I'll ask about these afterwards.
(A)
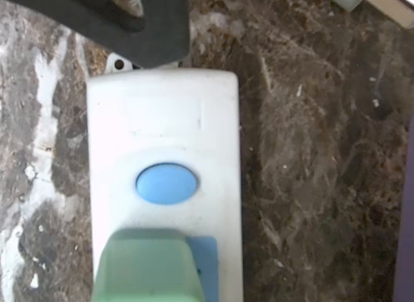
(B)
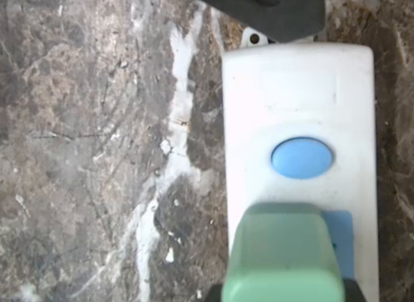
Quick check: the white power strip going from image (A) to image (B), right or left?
Right
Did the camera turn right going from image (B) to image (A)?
Yes
